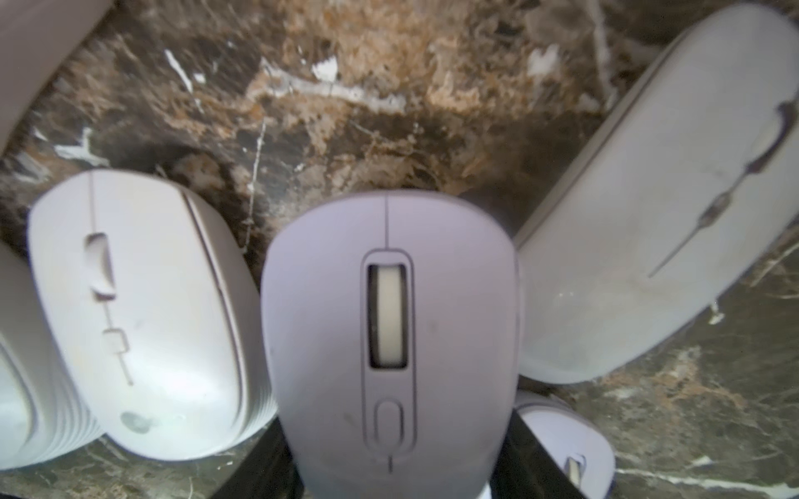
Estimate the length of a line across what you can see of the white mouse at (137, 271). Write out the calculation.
Actual size ≈ 8.6 cm
Edge pixels: (95, 170), (214, 453)
Size in the image = √((214 − 95)² + (453 − 170)²) = 307 px
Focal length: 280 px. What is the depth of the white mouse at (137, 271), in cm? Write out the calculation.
Distance from the camera = focal length × actual size ÷ size in the image = 280 × 8.6 ÷ 307 = 7.8 cm
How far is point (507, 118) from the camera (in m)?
0.085
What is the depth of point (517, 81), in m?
0.081
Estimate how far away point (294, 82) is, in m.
0.081
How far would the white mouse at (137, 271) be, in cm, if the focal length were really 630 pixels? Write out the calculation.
Distance from the camera = focal length × actual size ÷ size in the image = 630 × 8.6 ÷ 307 = 17.6 cm
